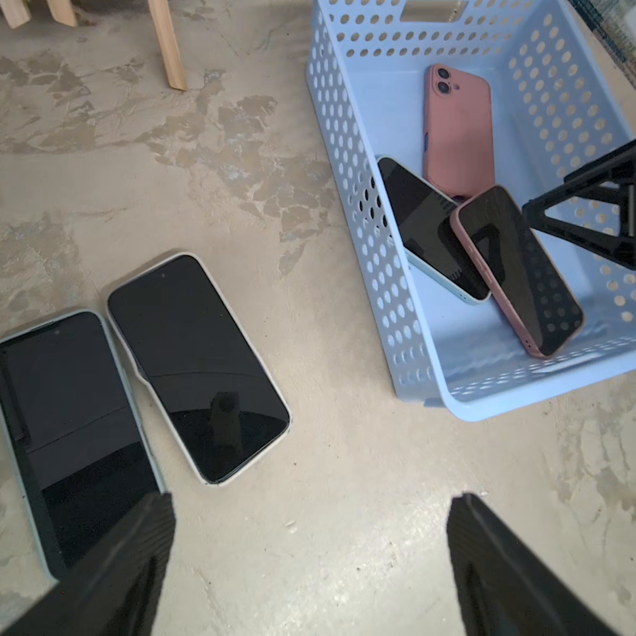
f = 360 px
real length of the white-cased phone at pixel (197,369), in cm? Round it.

Roughly 15 cm.

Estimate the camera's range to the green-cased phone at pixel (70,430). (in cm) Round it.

Roughly 22 cm.

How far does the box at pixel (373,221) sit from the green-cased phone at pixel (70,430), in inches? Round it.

Roughly 9 in.

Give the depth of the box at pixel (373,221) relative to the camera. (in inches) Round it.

Roughly 10 in.

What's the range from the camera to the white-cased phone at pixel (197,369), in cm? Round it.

Roughly 25 cm.

